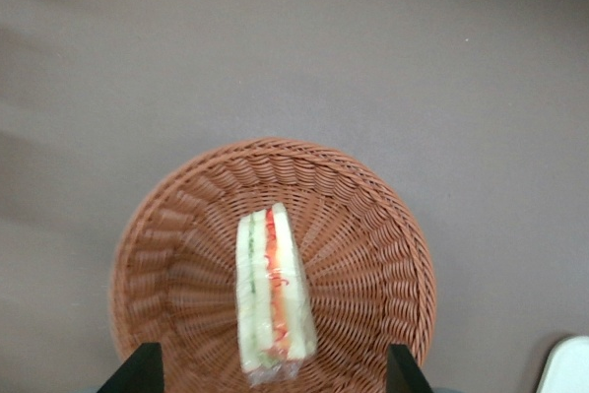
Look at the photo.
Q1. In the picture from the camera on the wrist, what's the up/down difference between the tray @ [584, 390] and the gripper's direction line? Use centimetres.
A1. down 15.8

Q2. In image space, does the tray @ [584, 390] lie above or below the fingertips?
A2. below

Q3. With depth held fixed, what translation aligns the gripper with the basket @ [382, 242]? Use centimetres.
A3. right 8.7, up 0.3

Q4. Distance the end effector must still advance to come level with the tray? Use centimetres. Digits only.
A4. 21.4

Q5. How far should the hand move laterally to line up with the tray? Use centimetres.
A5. right 30.8

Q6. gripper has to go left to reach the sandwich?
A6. yes

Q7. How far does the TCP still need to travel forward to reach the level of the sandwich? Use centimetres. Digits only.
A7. 13.1

